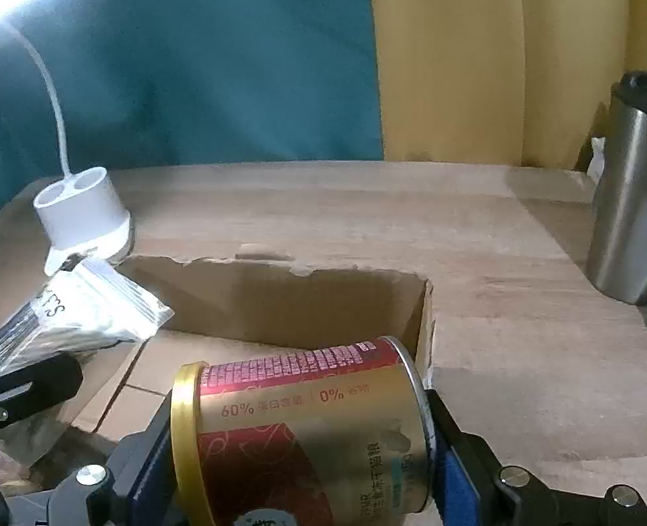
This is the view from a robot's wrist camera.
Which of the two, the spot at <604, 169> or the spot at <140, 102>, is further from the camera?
The spot at <140, 102>
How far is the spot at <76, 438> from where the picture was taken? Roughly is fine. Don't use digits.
Two hundred sixteen millimetres
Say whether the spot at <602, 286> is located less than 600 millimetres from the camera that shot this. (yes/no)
Yes
